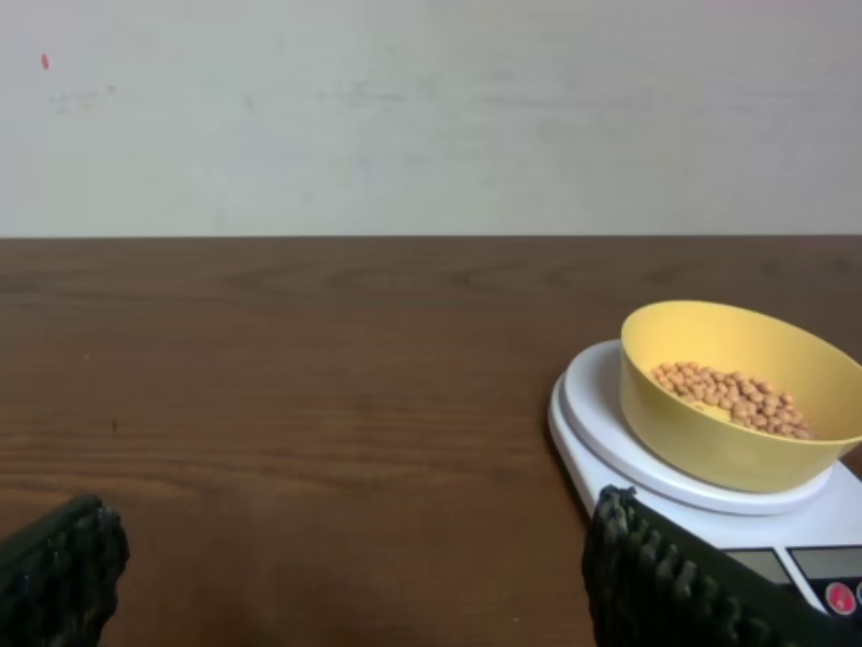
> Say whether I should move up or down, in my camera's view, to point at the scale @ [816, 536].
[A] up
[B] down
[B]
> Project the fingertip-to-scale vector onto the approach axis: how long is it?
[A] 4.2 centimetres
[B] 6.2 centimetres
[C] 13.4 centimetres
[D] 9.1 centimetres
[C]
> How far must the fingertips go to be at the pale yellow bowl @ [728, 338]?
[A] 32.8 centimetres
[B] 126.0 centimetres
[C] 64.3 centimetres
[A]
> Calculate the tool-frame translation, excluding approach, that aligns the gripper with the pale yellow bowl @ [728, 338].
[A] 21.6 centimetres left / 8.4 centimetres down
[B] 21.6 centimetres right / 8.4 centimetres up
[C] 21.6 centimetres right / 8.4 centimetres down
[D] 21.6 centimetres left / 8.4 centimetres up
[C]
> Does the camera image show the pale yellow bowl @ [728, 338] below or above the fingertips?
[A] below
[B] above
[B]
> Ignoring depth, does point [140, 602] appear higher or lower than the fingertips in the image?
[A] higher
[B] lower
[B]
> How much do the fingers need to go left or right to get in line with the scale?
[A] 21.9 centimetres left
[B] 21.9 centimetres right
[B]
